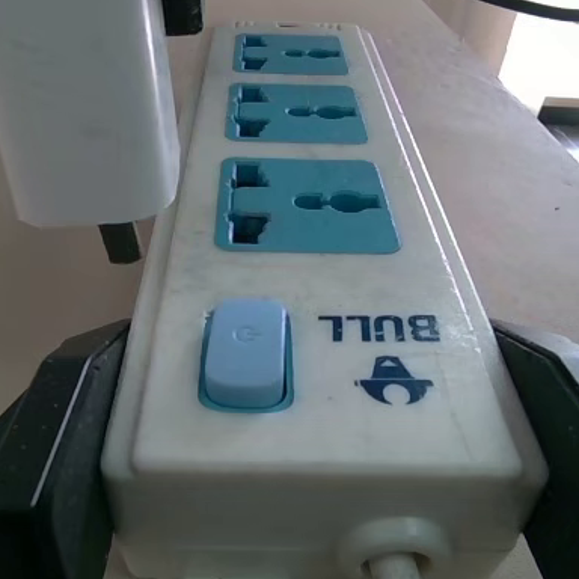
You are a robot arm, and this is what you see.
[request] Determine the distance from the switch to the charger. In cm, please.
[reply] 4.3 cm
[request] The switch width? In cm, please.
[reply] 1.2 cm
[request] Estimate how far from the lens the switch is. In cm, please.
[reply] 8.1 cm
